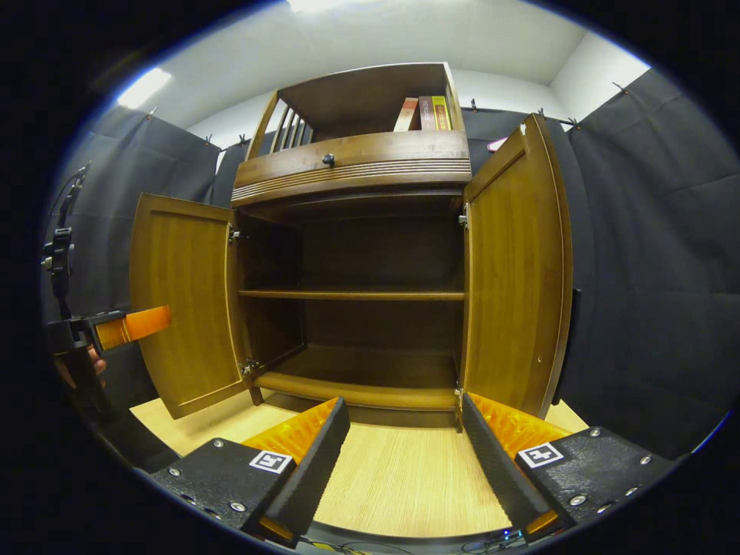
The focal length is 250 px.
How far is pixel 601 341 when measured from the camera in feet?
2.26

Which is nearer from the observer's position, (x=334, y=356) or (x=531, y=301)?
(x=531, y=301)

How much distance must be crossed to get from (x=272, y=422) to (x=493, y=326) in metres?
0.61

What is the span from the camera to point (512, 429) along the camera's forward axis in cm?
8.2

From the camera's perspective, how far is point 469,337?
40.4cm

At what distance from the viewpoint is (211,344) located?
483mm

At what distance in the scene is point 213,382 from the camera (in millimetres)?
457

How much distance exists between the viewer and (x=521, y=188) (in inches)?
7.59

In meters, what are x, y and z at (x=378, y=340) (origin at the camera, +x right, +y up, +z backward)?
(0.031, -0.268, -0.901)

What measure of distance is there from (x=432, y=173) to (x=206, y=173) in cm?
141.8

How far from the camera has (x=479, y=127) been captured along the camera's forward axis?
34.10 inches

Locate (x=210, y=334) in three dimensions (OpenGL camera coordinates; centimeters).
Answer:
(-38.3, -14.9, -48.6)

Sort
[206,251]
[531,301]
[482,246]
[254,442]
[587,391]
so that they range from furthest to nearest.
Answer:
[587,391] → [206,251] → [482,246] → [531,301] → [254,442]

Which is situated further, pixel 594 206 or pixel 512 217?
pixel 594 206

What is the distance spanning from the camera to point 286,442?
0.09 m

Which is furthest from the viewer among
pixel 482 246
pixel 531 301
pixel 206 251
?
pixel 206 251

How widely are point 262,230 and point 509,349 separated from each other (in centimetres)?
71.1

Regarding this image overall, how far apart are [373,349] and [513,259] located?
0.77 m

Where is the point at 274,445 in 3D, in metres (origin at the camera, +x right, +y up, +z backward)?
(-0.047, -0.086, -0.083)

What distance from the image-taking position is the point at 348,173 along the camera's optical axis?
0.48m

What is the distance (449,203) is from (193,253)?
60.8cm

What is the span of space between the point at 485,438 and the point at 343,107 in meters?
1.11
